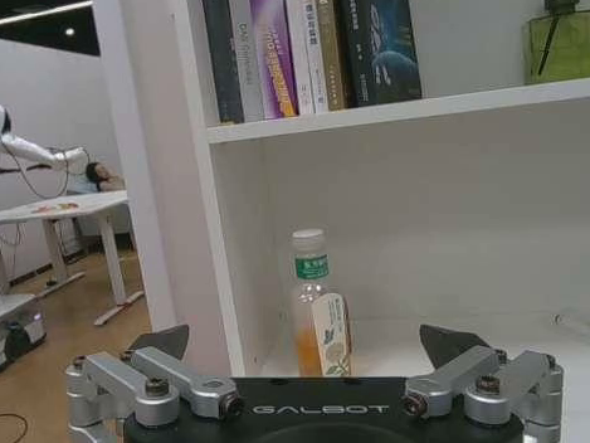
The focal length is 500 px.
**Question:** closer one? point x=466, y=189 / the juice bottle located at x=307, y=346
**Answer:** juice bottle located at x=307, y=346

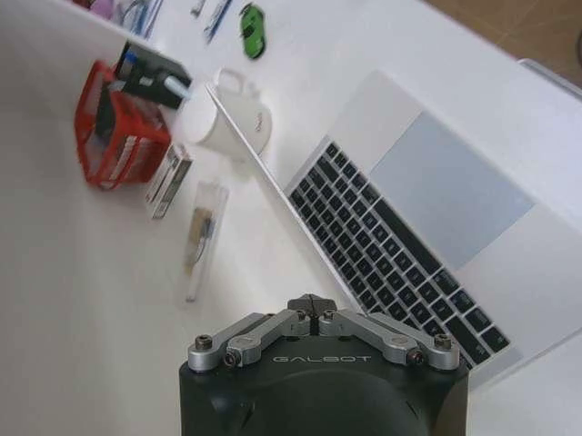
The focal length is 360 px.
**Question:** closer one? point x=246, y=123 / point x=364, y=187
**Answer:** point x=364, y=187

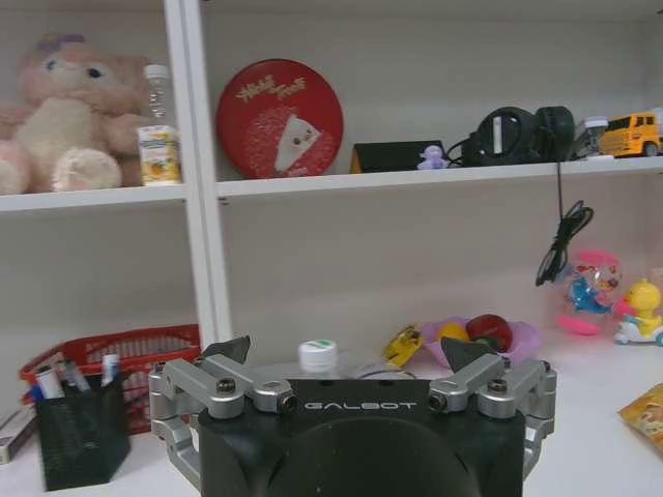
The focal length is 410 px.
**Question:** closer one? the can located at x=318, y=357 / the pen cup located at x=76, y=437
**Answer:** can

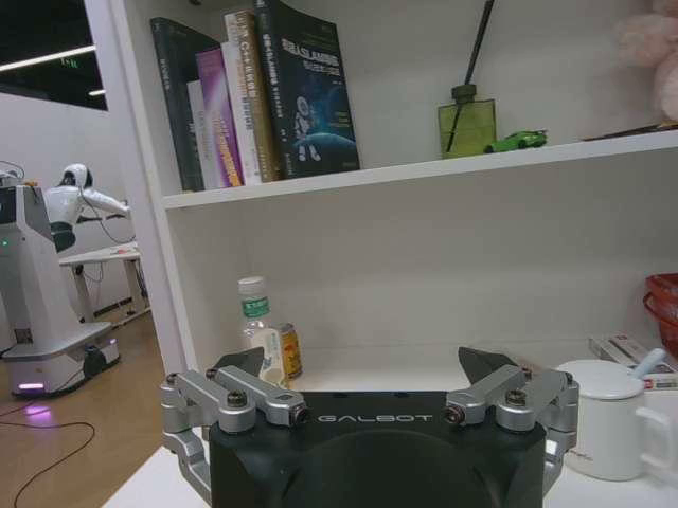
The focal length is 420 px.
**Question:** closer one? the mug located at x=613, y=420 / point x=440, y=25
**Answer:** mug located at x=613, y=420

